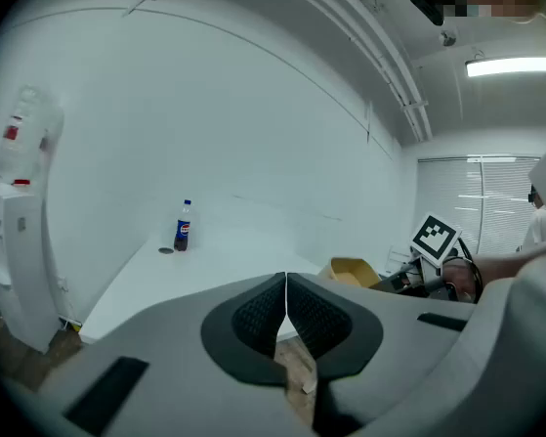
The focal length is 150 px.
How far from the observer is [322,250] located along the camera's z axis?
1273mm

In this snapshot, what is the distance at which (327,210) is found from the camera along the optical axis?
1235mm

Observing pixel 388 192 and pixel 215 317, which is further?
pixel 388 192

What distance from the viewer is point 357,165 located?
1.399 meters

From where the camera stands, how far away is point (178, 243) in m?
0.640

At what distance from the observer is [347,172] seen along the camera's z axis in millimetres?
1321

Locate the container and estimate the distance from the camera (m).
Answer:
(354,270), 0.284 m

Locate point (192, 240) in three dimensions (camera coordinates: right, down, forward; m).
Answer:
(-0.434, 0.121, 0.757)

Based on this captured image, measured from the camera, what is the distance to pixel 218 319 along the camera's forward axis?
6.0cm

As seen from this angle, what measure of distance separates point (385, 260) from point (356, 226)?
57.17 inches

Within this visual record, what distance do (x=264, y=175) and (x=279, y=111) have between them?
48.7 cm

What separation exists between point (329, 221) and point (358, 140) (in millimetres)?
1038

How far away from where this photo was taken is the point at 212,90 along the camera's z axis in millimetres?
655

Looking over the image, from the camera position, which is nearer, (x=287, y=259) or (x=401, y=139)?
(x=287, y=259)

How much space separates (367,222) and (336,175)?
86.4 cm

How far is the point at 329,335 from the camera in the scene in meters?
0.068

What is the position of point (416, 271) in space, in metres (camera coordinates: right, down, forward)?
(0.233, 0.094, 0.174)

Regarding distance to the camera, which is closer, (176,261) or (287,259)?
(176,261)
